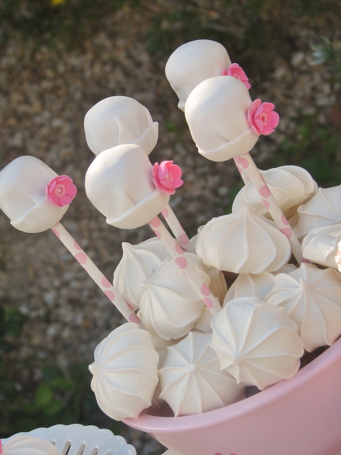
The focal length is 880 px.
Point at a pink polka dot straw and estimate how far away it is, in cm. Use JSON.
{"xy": [95, 273], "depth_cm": 51.4}
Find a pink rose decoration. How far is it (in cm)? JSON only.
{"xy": [262, 117], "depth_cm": 44.0}
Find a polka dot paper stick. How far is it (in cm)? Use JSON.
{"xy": [270, 202], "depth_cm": 47.7}
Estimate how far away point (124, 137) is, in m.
0.50
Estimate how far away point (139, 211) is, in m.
0.44
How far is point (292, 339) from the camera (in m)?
0.43
